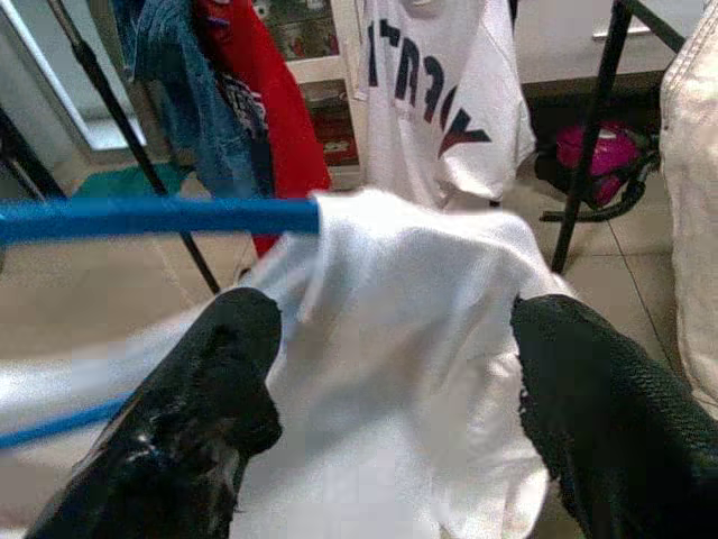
spatial distance pixel (451, 338) to pixel (312, 20) (inches) = 51
camera-nearest of pixel (451, 338) and pixel (320, 255) = pixel (320, 255)
pixel (695, 277) camera depth (inches) = 14
pixel (312, 20) distance to camera (inches) = 48
lens-to-pixel (420, 362) distance (inches) = 5
deeper object, pixel (435, 371) vs pixel (497, 102) = pixel (497, 102)
Euclidean distance pixel (420, 362) to pixel (320, 255) (inches) = 2
